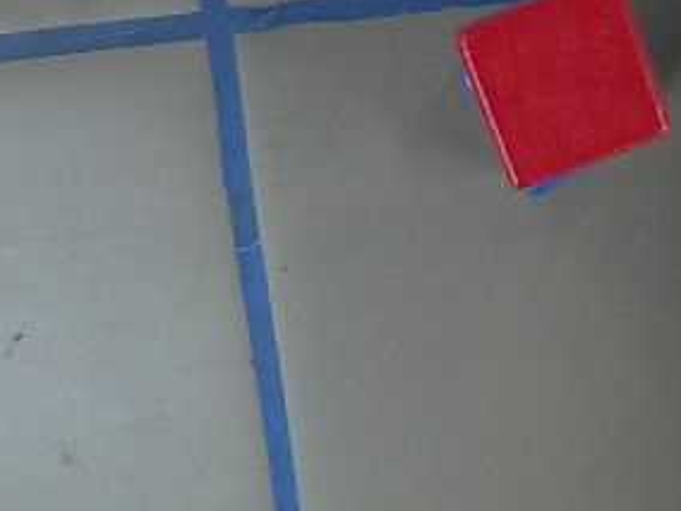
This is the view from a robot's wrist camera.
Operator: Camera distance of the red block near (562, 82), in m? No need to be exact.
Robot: 0.31
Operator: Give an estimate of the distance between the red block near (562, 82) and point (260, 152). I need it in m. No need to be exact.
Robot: 0.10
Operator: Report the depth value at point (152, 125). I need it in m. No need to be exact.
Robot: 0.36
